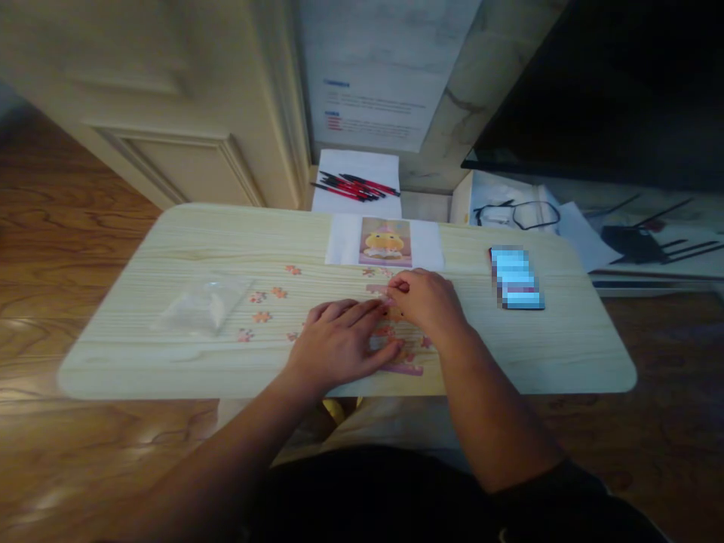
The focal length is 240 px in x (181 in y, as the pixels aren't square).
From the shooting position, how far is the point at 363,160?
633mm

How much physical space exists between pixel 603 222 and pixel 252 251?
106.8 cm

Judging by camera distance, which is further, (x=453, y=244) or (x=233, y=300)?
(x=453, y=244)

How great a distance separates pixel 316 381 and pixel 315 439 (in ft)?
0.820

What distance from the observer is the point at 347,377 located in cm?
27.6

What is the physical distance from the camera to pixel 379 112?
22.49 inches

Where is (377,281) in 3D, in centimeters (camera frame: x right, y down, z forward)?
(2.7, 2.1, 39.6)

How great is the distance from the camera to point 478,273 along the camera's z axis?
0.422 m

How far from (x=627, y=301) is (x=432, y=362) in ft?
5.052

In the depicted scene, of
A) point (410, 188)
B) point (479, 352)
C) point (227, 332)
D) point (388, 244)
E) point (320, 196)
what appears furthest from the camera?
point (410, 188)

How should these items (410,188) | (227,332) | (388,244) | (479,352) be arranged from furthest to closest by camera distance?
1. (410,188)
2. (388,244)
3. (227,332)
4. (479,352)

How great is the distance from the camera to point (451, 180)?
792 millimetres

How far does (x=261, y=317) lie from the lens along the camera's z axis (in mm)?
351

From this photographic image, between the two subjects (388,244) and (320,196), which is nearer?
(388,244)

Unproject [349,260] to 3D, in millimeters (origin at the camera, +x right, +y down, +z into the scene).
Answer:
(-20, -24, 408)

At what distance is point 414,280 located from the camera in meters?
0.318

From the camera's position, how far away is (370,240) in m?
0.437

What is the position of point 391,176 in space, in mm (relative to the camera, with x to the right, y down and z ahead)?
(80, -328, 618)

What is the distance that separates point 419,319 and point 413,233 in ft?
0.798

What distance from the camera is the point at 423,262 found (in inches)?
16.70

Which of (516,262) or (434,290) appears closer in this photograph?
(434,290)

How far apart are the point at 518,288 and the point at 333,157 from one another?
59.6 centimetres

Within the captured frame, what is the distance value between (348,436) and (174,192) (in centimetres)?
105.3
